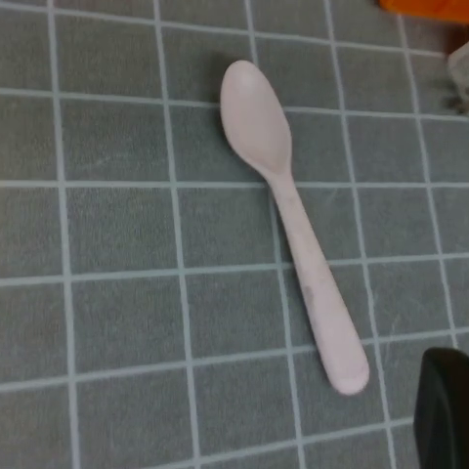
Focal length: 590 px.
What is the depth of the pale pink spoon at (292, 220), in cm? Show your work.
Actual span ≈ 16.9 cm
Edges: (230, 64), (361, 390)
Span in the image = √((361 - 230)² + (390 - 64)²) = 351 px
Distance from the camera = focal length · actual span / span in the image = 590 · 16.9 / 351 = 28.4 cm
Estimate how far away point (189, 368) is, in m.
0.257
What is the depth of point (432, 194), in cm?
33.3
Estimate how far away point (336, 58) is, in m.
0.330
